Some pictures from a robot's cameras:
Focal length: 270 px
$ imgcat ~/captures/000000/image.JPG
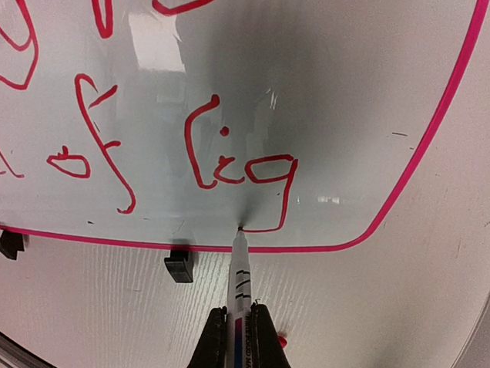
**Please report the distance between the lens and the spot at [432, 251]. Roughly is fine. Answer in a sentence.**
Judging by eye, the spot at [432, 251] is 8 inches from the camera.

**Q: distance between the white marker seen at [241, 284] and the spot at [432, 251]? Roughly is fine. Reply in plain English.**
Straight-line distance, the white marker seen at [241, 284] to the spot at [432, 251]: 8 inches.

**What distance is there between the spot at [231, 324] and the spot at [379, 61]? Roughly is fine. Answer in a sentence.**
Going straight from the spot at [231, 324] to the spot at [379, 61] covers 4 inches.

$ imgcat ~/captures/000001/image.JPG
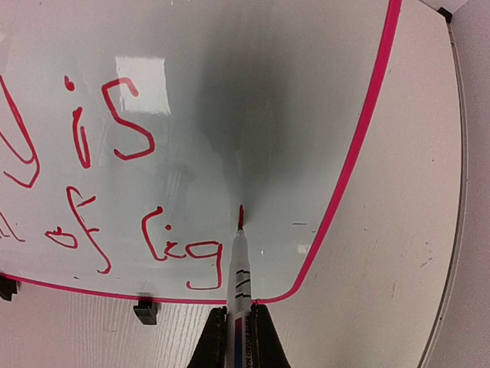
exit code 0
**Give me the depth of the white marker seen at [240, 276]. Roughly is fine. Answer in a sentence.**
The z-distance from the camera to the white marker seen at [240, 276] is 4 inches.

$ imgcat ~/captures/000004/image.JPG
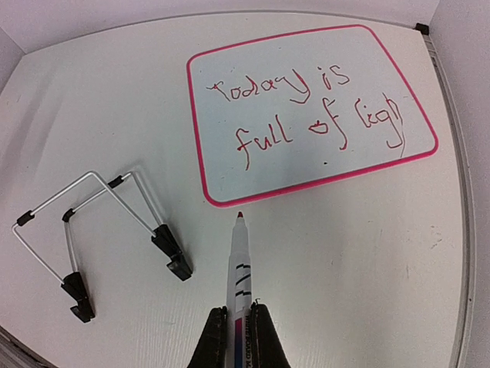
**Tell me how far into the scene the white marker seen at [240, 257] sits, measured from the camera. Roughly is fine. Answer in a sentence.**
From the viewpoint of this photo, the white marker seen at [240, 257] is 5 inches away.

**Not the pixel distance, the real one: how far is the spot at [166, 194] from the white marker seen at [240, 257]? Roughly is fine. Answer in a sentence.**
The 3D distance between the spot at [166, 194] and the white marker seen at [240, 257] comes to 10 inches.

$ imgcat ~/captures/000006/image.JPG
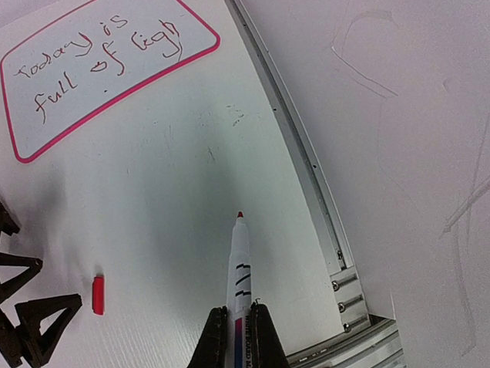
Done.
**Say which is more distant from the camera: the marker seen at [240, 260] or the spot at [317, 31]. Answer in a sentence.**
Looking at the marker seen at [240, 260] and the spot at [317, 31], the one further back is the spot at [317, 31].

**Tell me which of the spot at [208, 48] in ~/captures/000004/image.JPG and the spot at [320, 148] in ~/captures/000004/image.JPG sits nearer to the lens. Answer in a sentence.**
In the comparison between the spot at [208, 48] in ~/captures/000004/image.JPG and the spot at [320, 148] in ~/captures/000004/image.JPG, the closer to the camera is the spot at [320, 148] in ~/captures/000004/image.JPG.

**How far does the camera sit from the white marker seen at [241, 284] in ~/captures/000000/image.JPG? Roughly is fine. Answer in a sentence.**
The camera sees the white marker seen at [241, 284] in ~/captures/000000/image.JPG at a depth of 4 inches.

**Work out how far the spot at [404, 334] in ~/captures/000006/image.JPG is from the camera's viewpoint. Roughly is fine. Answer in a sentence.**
The spot at [404, 334] in ~/captures/000006/image.JPG appears at a camera distance of 9 inches.

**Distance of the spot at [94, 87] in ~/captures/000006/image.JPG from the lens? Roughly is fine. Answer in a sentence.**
The spot at [94, 87] in ~/captures/000006/image.JPG has a depth from the camera of 12 inches.

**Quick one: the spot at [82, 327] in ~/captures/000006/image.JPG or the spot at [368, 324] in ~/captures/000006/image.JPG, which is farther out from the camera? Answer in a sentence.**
Depth comparison of the spot at [368, 324] in ~/captures/000006/image.JPG and the spot at [82, 327] in ~/captures/000006/image.JPG: the farther is the spot at [368, 324] in ~/captures/000006/image.JPG.

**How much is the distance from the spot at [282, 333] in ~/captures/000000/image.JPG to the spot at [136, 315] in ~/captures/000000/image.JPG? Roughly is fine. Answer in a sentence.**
The distance separating the spot at [282, 333] in ~/captures/000000/image.JPG and the spot at [136, 315] in ~/captures/000000/image.JPG is roughly 5 inches.

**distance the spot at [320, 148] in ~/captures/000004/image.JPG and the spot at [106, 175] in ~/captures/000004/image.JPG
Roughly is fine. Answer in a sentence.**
As the crow flies, the spot at [320, 148] in ~/captures/000004/image.JPG to the spot at [106, 175] in ~/captures/000004/image.JPG is 13 inches.

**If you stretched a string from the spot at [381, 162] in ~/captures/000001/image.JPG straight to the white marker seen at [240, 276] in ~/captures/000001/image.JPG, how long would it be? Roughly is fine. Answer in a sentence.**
distance from the spot at [381, 162] in ~/captures/000001/image.JPG to the white marker seen at [240, 276] in ~/captures/000001/image.JPG is roughly 9 inches

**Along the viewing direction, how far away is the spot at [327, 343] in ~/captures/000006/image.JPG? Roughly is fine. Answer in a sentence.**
The range from the camera to the spot at [327, 343] in ~/captures/000006/image.JPG is 10 inches.

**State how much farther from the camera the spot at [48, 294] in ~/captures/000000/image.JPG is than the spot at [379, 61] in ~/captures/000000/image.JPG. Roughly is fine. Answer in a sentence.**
The depth gap between the spot at [379, 61] in ~/captures/000000/image.JPG and the farther spot at [48, 294] in ~/captures/000000/image.JPG is 4 inches.

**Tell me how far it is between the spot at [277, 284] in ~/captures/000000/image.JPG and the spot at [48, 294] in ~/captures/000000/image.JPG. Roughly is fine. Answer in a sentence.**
The straight-line distance between the spot at [277, 284] in ~/captures/000000/image.JPG and the spot at [48, 294] in ~/captures/000000/image.JPG is 9 inches.

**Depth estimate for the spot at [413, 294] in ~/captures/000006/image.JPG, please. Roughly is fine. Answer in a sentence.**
The depth at the spot at [413, 294] in ~/captures/000006/image.JPG is 8 inches.

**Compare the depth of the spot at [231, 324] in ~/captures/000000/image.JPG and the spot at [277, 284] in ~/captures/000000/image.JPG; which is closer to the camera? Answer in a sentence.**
Comparing the spot at [231, 324] in ~/captures/000000/image.JPG and the spot at [277, 284] in ~/captures/000000/image.JPG, the smaller distance from the camera belongs to the spot at [231, 324] in ~/captures/000000/image.JPG.

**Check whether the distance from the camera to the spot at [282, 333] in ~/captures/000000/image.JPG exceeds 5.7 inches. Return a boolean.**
True

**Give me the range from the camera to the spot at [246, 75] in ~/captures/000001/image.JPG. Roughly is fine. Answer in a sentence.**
Along the camera's viewing axis, the spot at [246, 75] in ~/captures/000001/image.JPG is 4 inches out.

